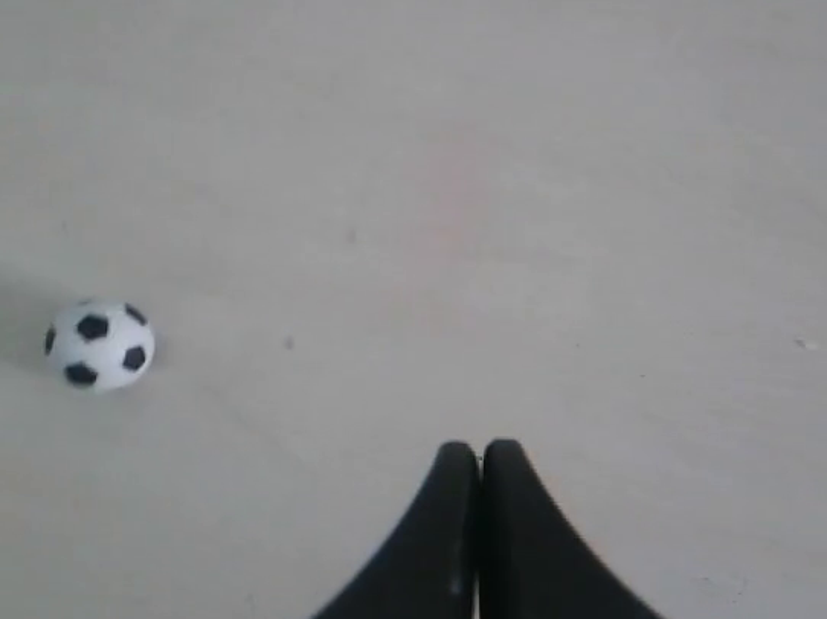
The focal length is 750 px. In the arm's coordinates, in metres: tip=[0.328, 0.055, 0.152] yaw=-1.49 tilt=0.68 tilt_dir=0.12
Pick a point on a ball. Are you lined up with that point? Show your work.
Ball: pixel (99, 342)
Where the gripper would land if lowered straight down: (486, 525)
Offset right in the picture: about -0.134 m
Offset up in the picture: about 0.058 m
Picture right, in the arm's axes = (cos(yaw), sin(yaw)) = (cos(-1.49), sin(-1.49)) = (0.081, -0.997)
Picture up, in the arm's axes = (-sin(yaw), cos(yaw)) = (0.997, 0.081)
Move = offset right * picture right + offset up * picture up = -0.134 * (0.081, -0.997) + 0.058 * (0.997, 0.081) = (0.047, 0.138) m
New position = tip + move = (0.328, 0.055) + (0.047, 0.138) = (0.375, 0.193) m
Length of the move = sqrt(0.047^2 + 0.138^2) = 0.146 m
Lined up (within 0.02 m)? 0.146 >= 0.02, so no
